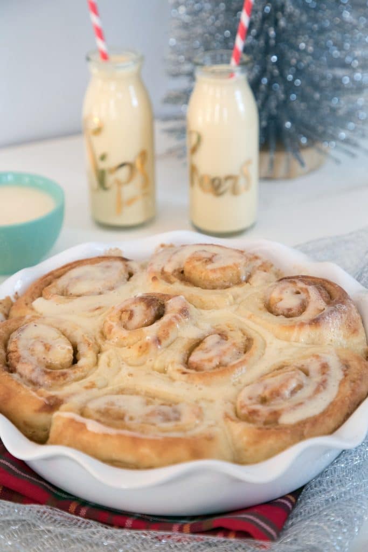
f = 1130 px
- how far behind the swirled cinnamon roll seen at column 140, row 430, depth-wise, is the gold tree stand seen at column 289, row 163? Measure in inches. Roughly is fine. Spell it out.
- fifteen inches
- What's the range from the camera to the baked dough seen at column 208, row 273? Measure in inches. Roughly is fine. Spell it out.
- thirty inches
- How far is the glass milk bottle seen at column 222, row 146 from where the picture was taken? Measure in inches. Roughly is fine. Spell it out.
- thirty-five inches
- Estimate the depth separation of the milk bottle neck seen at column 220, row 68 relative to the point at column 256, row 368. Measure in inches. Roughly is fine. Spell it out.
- eight inches
